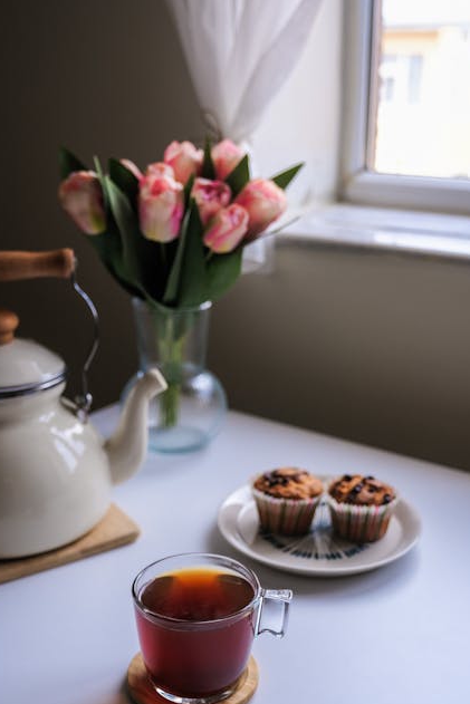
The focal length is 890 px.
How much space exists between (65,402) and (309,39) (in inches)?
27.7

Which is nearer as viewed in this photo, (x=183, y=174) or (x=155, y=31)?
(x=183, y=174)

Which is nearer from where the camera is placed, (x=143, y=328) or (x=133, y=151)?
(x=143, y=328)

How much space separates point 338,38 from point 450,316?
0.55 metres

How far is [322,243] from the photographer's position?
4.45ft

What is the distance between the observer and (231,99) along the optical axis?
129 centimetres

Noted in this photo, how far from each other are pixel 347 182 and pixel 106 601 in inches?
37.6

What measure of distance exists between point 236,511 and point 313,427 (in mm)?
504

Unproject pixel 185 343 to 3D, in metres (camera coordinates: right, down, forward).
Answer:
(-0.06, -0.01, 1.18)

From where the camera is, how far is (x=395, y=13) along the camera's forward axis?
145cm

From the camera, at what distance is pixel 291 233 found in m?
1.39

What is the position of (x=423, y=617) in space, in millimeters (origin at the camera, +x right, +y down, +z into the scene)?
(174, 245, 822)

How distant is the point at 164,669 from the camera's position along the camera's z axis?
2.33 ft

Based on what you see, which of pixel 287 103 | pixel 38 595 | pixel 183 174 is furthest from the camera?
pixel 287 103

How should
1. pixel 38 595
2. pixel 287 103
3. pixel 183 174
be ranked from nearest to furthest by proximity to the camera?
pixel 38 595
pixel 183 174
pixel 287 103

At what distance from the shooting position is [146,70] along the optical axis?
60.6 inches

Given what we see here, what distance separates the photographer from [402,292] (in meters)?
1.31

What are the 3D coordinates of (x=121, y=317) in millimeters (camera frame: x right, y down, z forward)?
(-218, -66, 1708)

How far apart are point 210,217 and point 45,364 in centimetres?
29

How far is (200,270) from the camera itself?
1083mm

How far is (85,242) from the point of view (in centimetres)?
174

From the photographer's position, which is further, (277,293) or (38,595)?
(277,293)

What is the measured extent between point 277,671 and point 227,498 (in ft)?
0.98
